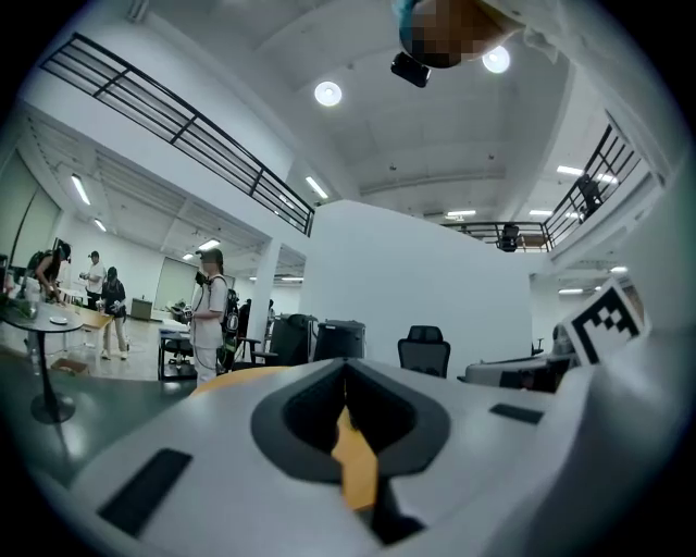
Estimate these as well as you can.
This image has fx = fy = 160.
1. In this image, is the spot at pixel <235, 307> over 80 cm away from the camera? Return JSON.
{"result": true}
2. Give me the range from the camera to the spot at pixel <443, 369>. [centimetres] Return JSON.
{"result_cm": 124.5}
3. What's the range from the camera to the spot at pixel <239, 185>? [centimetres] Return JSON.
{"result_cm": 211.8}
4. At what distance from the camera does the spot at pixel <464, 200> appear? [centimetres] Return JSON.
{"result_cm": 542.4}
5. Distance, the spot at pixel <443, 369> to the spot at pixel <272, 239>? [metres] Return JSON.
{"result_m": 2.879}
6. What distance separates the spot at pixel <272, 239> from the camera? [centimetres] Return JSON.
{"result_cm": 254.6}
